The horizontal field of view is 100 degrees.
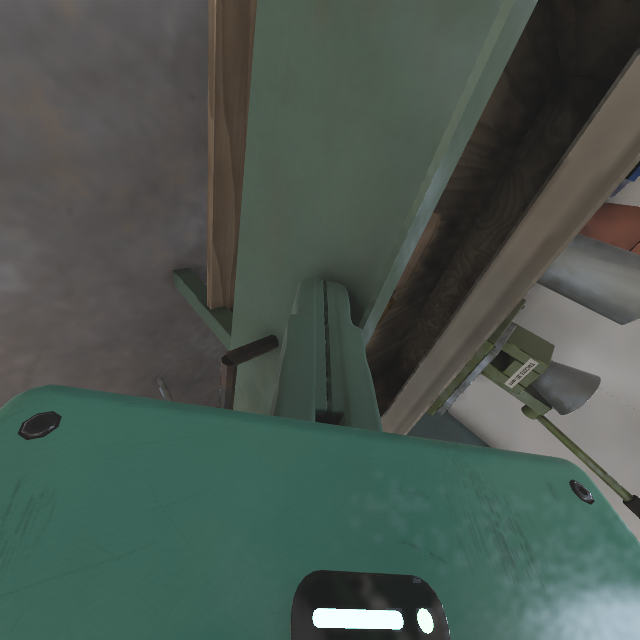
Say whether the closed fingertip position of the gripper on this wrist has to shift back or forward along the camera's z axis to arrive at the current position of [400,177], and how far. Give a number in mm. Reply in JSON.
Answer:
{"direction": "back", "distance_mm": 51}

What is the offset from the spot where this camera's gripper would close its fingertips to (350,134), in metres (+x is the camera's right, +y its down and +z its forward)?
(0.012, -0.051, -0.042)

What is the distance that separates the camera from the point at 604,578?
0.04m

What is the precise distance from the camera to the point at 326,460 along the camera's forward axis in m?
0.04

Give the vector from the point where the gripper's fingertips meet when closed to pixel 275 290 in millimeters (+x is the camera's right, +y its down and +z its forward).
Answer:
(-27, 3, 21)

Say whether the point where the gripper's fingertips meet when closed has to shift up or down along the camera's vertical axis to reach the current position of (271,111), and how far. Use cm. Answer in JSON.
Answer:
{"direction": "up", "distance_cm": 7.9}

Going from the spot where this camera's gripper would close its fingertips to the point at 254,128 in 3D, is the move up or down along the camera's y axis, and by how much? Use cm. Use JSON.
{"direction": "up", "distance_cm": 7.9}

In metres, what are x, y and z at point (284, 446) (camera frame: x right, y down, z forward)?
(-0.006, 0.021, 0.044)

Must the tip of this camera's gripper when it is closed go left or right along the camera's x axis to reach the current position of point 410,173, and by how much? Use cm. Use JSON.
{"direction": "right", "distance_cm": 3.2}

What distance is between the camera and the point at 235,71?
499 millimetres

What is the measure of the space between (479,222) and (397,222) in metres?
0.52

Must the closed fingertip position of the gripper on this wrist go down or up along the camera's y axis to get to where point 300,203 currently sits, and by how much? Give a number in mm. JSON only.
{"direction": "up", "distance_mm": 36}

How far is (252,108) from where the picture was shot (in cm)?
13.6

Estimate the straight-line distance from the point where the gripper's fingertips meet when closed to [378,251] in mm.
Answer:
44

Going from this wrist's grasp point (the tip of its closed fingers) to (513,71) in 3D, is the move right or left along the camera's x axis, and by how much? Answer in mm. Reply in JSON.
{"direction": "right", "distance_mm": 211}

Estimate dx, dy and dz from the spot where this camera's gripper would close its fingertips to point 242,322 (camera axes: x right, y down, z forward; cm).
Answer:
(-6.1, 2.3, 6.4)

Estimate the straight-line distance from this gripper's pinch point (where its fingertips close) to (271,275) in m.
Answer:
0.04

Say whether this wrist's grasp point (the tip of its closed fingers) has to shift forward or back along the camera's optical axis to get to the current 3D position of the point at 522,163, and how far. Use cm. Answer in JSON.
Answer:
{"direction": "forward", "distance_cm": 30.1}

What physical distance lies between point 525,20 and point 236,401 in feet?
0.95
